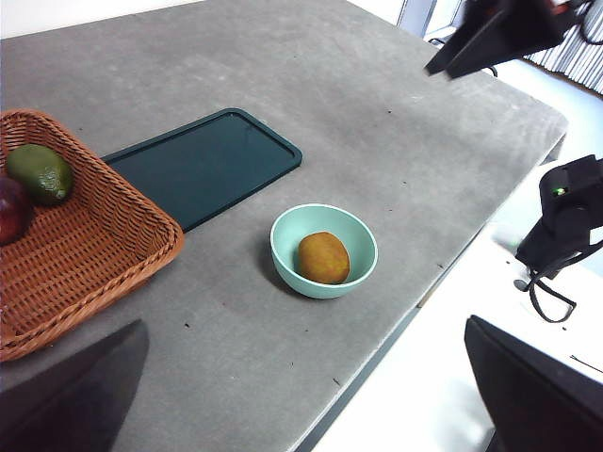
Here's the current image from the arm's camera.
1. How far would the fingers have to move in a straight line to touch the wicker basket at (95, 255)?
Approx. 0.400m
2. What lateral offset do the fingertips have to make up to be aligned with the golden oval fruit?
0.014m right
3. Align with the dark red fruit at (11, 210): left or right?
Left
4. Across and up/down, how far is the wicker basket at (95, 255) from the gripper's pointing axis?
0.226m left, 0.117m down
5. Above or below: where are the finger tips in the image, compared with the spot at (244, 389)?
Above
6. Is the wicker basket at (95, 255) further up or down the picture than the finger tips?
Up
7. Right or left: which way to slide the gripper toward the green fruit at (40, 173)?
Left
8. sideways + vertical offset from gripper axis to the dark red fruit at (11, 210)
0.289m left, 0.061m down
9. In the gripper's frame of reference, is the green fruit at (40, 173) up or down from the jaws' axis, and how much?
0.035m down
